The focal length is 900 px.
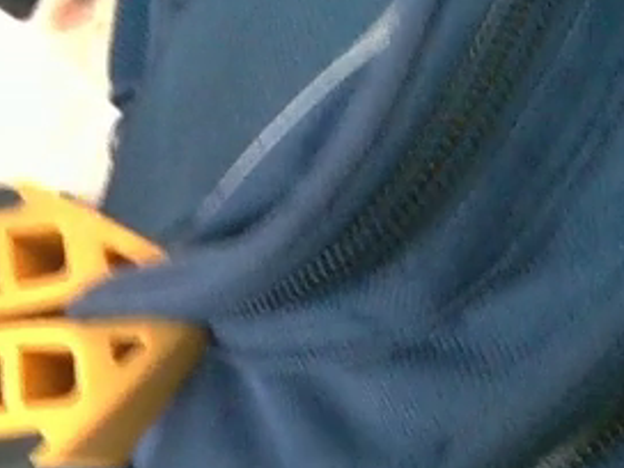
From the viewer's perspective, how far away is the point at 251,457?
0.16m

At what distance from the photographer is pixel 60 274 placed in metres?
0.16

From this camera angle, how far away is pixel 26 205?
0.523 feet

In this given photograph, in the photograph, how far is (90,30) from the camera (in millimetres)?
521

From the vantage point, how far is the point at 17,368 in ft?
0.48

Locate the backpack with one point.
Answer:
[556, 285]

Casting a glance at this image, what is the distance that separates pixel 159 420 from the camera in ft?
0.53

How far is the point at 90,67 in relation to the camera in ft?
1.68

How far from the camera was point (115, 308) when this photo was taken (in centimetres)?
15.0
